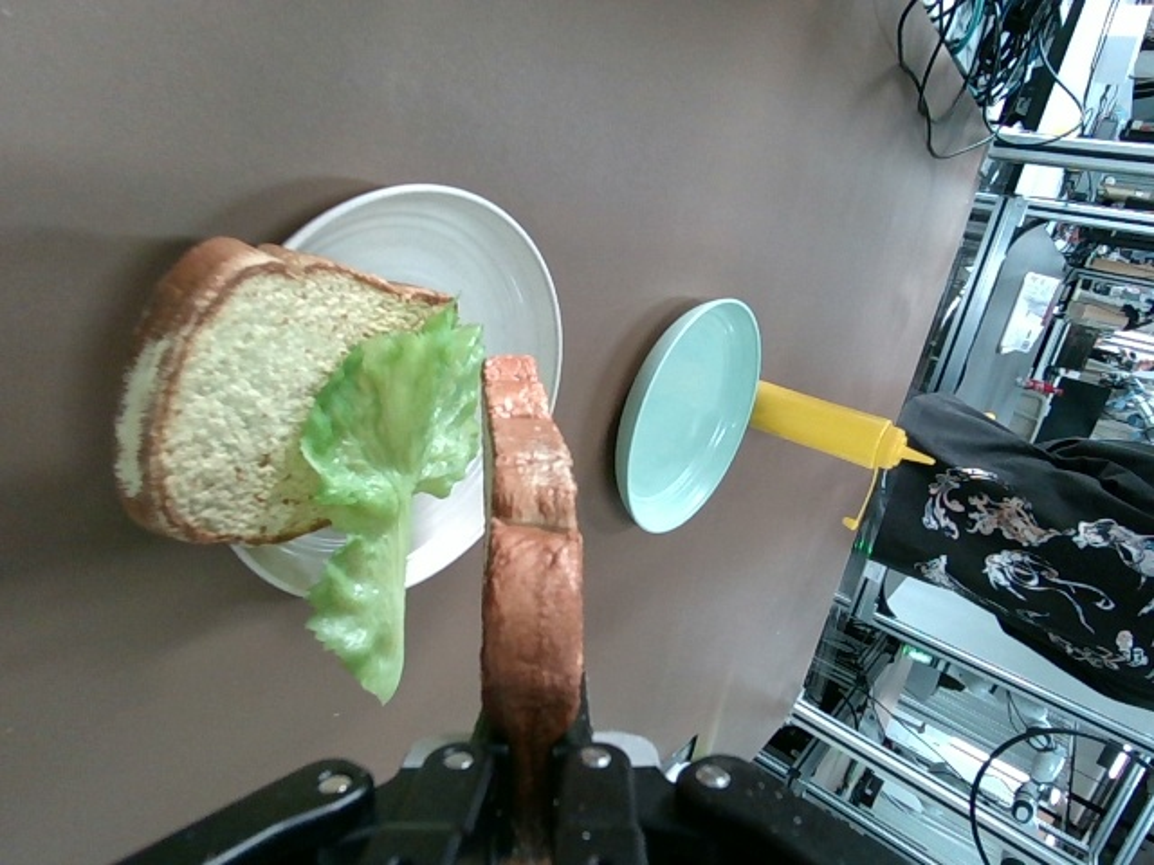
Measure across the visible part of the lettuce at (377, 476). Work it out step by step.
Actual size ≈ 13.6 cm
Edge pixels: (322, 642), (432, 315)
Size in the image = √((432 - 322)² + (642 - 315)²) = 345 px
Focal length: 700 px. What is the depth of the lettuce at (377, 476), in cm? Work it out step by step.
Depth = focal length × actual size / size in the image = 700 × 13.6 / 345 = 27.6 cm
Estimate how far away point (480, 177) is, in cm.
33.9
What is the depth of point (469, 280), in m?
0.34
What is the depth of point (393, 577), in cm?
28.5
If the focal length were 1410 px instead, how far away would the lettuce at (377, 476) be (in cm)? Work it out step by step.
Depth = focal length × actual size / size in the image = 1410 × 13.6 / 345 = 55.6 cm
